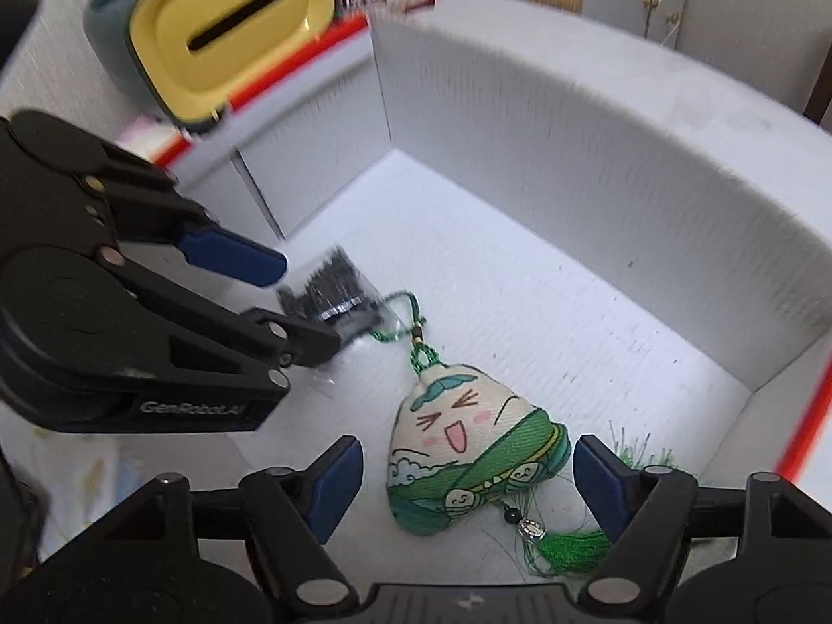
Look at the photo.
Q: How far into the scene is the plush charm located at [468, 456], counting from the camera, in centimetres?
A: Approximately 17.9 centimetres
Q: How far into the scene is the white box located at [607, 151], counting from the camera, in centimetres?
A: Approximately 18.7 centimetres
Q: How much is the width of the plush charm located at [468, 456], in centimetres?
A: Approximately 6.2 centimetres
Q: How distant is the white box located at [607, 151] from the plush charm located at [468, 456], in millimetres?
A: Approximately 132 millimetres
